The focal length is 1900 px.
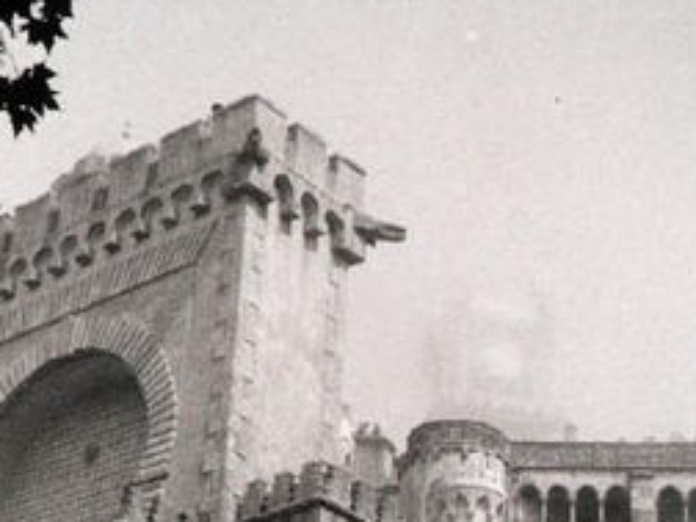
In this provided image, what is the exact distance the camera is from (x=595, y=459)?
239ft

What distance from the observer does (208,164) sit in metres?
36.3

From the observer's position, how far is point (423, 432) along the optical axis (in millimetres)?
64060

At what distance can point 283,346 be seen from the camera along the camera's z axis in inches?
1385

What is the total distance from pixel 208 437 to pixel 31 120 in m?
24.8

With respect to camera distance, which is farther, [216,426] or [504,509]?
[504,509]

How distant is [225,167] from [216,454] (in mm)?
5990

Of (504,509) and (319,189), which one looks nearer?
(319,189)

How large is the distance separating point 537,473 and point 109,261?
126 ft

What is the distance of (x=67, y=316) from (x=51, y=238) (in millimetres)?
2114

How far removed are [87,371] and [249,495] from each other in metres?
6.47

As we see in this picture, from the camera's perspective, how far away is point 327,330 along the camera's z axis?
36.7 metres

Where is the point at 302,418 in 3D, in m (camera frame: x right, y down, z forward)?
(-0.84, 2.89, 35.06)

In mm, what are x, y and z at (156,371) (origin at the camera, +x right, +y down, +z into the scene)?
(-3546, 2049, 35117)

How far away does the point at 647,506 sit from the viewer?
71.0m

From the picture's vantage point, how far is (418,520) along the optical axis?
6286 cm

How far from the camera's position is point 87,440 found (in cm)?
3710

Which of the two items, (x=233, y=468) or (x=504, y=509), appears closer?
(x=233, y=468)

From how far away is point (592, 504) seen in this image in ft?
237

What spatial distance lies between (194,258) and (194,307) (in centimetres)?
108

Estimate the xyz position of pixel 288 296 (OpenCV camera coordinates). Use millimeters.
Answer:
(-1111, 672, 35679)
